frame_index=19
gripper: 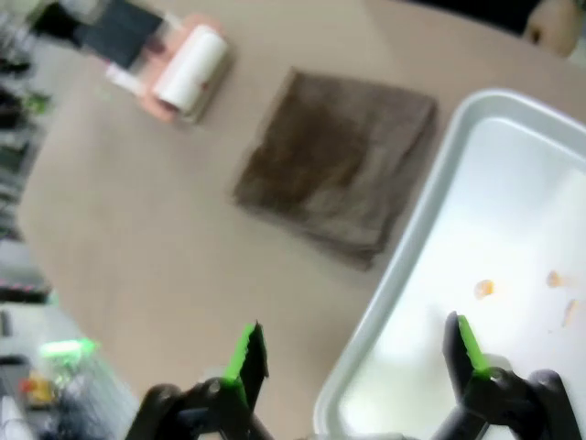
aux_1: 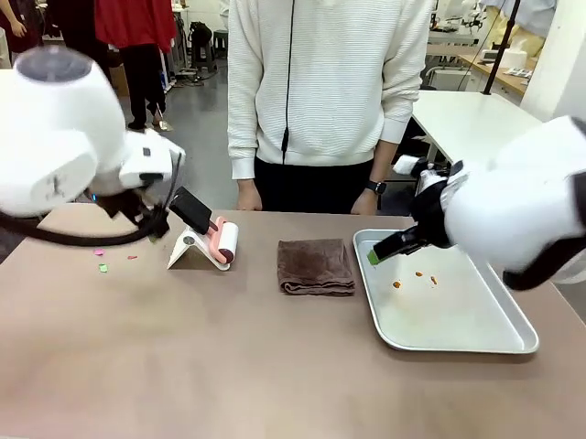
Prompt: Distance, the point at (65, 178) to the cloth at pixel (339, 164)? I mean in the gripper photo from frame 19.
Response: About 49.5 cm apart.

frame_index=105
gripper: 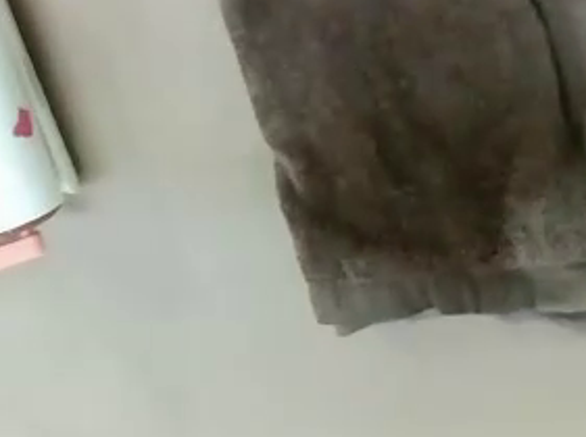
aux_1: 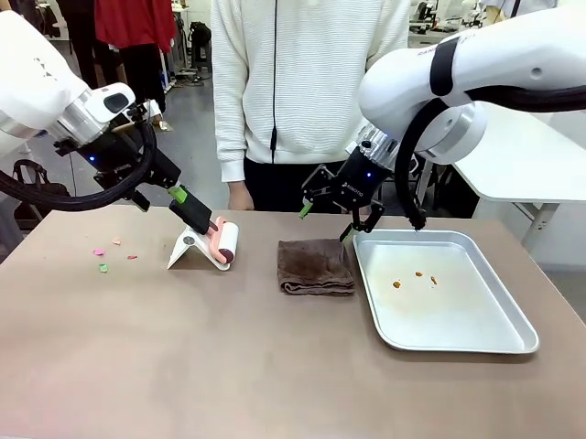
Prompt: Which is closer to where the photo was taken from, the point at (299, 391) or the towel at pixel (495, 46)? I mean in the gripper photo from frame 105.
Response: The towel at pixel (495, 46) sits closer.

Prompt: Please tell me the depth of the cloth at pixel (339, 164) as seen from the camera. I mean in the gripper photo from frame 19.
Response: About 29.4 cm from the camera.

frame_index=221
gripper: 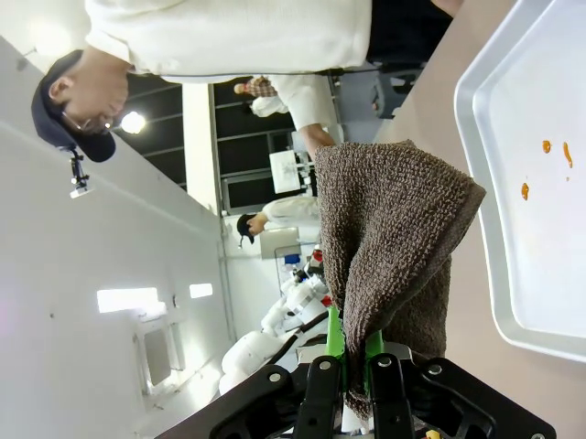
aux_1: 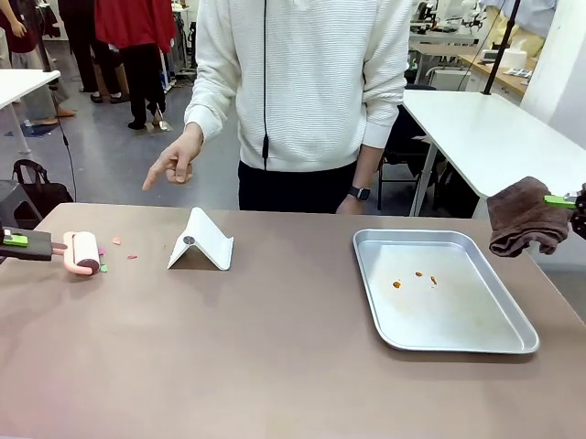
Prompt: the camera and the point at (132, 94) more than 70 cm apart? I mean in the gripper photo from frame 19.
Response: no

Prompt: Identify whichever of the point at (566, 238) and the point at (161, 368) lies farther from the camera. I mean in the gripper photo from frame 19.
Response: Farther: the point at (161, 368)

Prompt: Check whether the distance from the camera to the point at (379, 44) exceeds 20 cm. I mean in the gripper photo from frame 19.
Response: yes

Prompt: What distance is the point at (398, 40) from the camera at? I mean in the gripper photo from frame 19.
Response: Looks like 30.9 cm.

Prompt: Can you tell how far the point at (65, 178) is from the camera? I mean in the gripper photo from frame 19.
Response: It's 50.5 cm away.

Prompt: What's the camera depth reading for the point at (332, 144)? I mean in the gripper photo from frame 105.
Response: Approximately 25.7 cm.

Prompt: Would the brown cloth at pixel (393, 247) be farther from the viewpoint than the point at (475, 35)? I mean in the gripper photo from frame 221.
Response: no

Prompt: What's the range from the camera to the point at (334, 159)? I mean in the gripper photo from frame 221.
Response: I'd estimate 12.0 cm.

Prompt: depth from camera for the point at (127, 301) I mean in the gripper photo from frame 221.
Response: 252.6 cm.

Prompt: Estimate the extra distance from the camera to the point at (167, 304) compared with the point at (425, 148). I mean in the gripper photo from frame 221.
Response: 270.6 cm.

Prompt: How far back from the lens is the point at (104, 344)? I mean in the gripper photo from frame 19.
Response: The depth is 39.9 cm.

